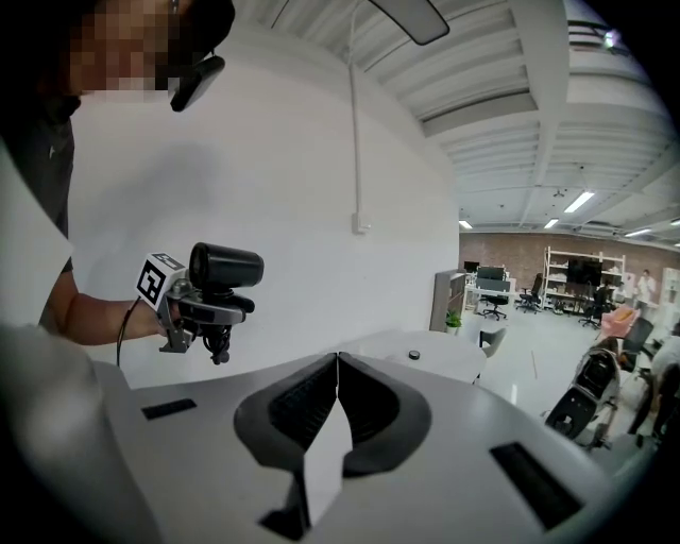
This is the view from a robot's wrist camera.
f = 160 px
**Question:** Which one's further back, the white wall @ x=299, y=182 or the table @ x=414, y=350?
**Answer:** the table

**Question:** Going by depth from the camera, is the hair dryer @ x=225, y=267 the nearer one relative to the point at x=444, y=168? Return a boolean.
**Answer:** true

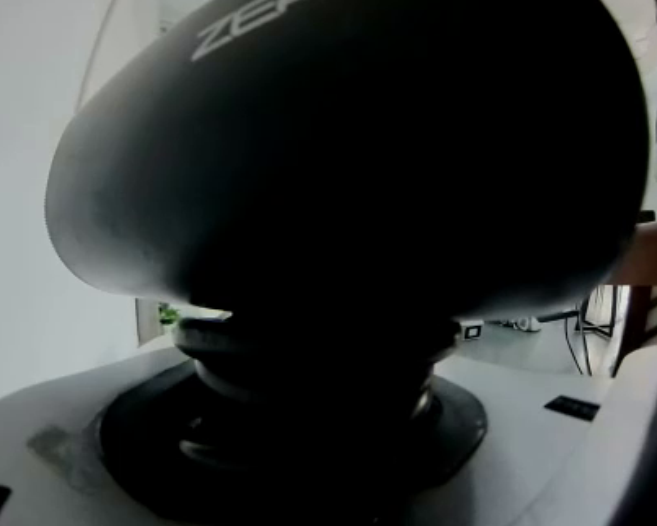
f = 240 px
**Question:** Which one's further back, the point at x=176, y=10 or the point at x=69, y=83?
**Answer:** the point at x=176, y=10

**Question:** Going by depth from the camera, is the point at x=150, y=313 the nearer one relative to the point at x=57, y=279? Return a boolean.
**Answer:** false

